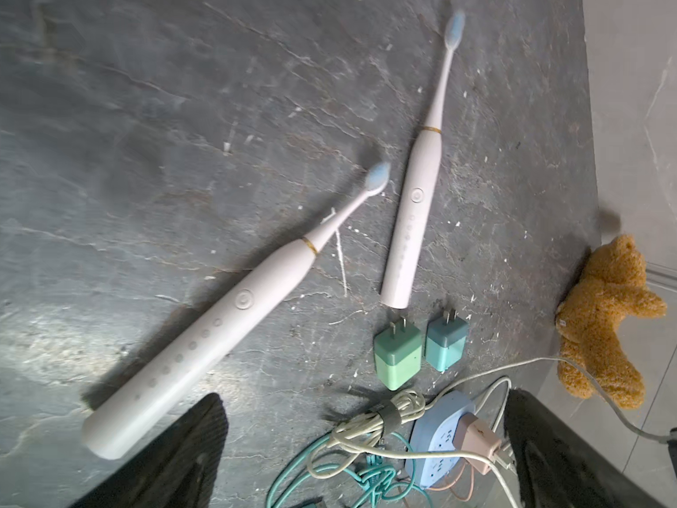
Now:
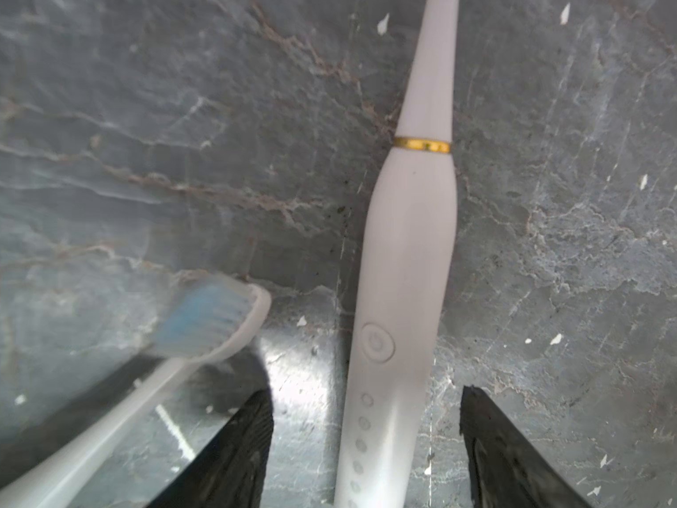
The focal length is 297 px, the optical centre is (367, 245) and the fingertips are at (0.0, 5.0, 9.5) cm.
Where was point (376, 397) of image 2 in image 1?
[415, 217]
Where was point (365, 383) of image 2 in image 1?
[411, 211]
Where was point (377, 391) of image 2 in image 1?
[416, 214]
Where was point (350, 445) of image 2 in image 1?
[402, 236]
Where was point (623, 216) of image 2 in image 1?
[479, 172]
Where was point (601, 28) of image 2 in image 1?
[474, 100]
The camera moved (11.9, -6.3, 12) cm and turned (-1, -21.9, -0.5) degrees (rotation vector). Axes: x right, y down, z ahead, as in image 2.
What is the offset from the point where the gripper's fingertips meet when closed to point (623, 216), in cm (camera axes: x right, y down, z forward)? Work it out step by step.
In image 1: (479, 172)
Lens distortion: small, but non-square pixels can throw off triangulation
Depth by eye ≈ 12.1 cm
Right of the camera = (x - centre x) * depth / focal length = (623 - 367) * 12.1 / 297 = 10.4 cm
Down from the camera = (y - centre y) * depth / focal length = (216 - 245) * 12.1 / 297 = -1.2 cm
Offset = (right, down, depth) - fingertips = (10.4, -1.2, 12.1) - (0.0, 5.0, 9.5) = (10.4, -6.2, 2.6) cm
Between the fingers? no
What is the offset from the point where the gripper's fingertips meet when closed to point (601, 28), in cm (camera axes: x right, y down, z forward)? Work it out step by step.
In image 1: (474, 100)
Lens distortion: small, but non-square pixels can throw off triangulation
Depth by eye ≈ 9.3 cm
Right of the camera ≈ 7.4 cm
Down from the camera ≈ -6.4 cm
Offset = (right, down, depth) - fingertips = (7.4, -6.4, 9.3) - (0.0, 5.0, 9.5) = (7.4, -11.4, -0.2) cm
Between the fingers? no
